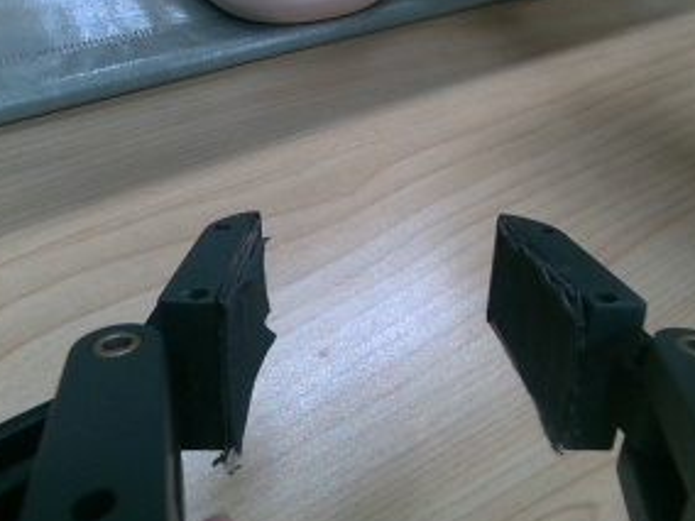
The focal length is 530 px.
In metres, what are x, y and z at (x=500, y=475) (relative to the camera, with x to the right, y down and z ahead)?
(0.042, 0.059, 0.145)

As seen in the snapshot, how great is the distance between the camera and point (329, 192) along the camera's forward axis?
0.617ft

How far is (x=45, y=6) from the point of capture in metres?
0.21

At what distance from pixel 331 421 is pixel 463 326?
0.175ft

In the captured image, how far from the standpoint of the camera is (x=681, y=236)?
21.0cm

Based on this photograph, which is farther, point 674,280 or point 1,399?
point 674,280

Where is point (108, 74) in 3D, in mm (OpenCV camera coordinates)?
(-87, -68, 192)

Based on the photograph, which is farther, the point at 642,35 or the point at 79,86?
the point at 642,35

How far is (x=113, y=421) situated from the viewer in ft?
0.20

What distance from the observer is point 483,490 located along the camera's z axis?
0.466ft

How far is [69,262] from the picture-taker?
0.15 metres

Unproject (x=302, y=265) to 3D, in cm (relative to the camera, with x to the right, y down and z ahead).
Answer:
(-1.5, 0.2, 17.0)

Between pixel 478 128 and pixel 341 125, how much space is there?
0.06 metres

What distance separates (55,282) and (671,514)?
15.3cm

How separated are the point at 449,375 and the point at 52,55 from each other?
0.18m

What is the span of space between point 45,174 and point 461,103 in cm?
16.3

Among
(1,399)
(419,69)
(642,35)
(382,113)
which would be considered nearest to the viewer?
(1,399)

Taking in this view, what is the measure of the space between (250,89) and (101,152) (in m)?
0.06

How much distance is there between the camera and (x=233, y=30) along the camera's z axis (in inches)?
8.55

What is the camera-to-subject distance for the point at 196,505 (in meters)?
0.13

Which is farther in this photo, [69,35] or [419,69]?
[419,69]

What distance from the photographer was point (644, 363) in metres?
0.08

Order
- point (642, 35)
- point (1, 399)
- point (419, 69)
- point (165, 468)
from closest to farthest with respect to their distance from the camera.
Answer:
point (165, 468)
point (1, 399)
point (419, 69)
point (642, 35)
